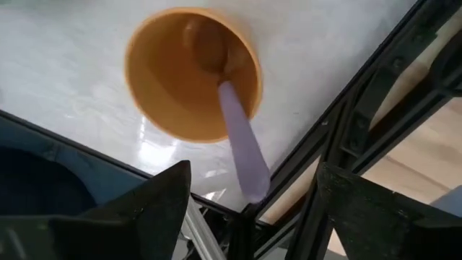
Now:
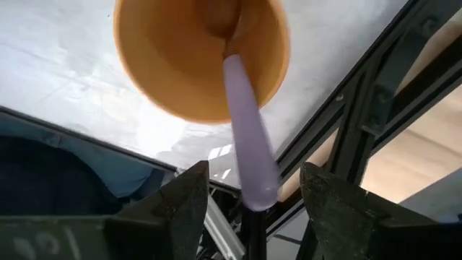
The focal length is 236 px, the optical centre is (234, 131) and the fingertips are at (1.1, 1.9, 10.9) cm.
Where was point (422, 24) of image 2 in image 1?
[392, 63]
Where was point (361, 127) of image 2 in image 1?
[341, 148]
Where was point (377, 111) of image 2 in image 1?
[356, 135]
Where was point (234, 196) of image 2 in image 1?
[225, 219]
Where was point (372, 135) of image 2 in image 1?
[352, 156]
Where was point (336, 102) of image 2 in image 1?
[322, 126]
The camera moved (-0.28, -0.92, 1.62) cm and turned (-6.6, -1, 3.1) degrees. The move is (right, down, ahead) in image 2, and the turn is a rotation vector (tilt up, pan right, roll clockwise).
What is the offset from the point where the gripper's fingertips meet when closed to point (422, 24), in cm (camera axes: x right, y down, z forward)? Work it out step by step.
Same point in image 1: (392, 63)
Lens distortion: small
With the camera's turn undone = (392, 63) rotated by (6.6, 1, -3.1) degrees = (400, 22)
Shift in x = 400 − 422 = -22 px
Pixels from centre = 400 − 234 = 166 px
Depth = (focal length × move right − pixels from centre × move ahead) / shift = (236 × (-0.28) − 166 × 1.62) / (-22) = (-66.08 − 268.92) / (-22) = -335 / (-22) = 15.2 cm
Right of the camera ≈ 12.3 cm
Down from the camera ≈ -7.0 cm
Offset = (right, down, depth) − fingertips = (12.3, -7.0, 15.2) − (1.1, 1.9, 10.9) = (11.2, -8.9, 4.3) cm
If I closed now, would that point be between the fingertips? no
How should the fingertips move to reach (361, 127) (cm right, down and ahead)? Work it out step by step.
Same point in image 1: (341, 148)
Lens distortion: small
With the camera's turn undone = (341, 148) rotated by (6.6, 1, -3.1) degrees = (346, 115)
Shift in x = 346 − 361 = -15 px
Pixels from centre = 346 − 234 = 112 px
Depth = (focal length × move right − pixels from centre × move ahead) / shift = (236 × (-0.28) − 112 × 1.62) / (-15) = (-66.08 − 181.44) / (-15) = -247.52 / (-15) = 16.5 cm
Right of the camera = (x − centre x) × depth / focal length = (361 − 234) × 16.5 / 236 = 8.9 cm
Down from the camera = (y − centre y) × depth / focal length = (127 − 131) × 16.5 / 236 = -0.3 cm
Offset = (right, down, depth) − fingertips = (8.9, -0.3, 16.5) − (1.1, 1.9, 10.9) = (7.8, -2.2, 5.6) cm
If I closed now, would that point be between the fingertips? no
